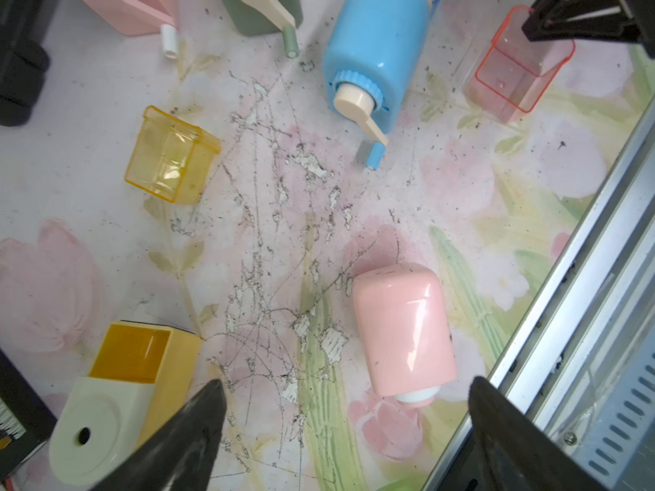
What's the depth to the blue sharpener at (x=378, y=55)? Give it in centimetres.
15.0
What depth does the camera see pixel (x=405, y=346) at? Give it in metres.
0.156
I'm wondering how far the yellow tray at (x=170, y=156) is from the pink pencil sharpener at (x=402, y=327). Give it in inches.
9.2
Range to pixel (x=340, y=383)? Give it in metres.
0.241
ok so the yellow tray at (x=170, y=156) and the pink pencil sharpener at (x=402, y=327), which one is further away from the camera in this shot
yellow tray
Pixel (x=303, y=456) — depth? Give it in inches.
9.7
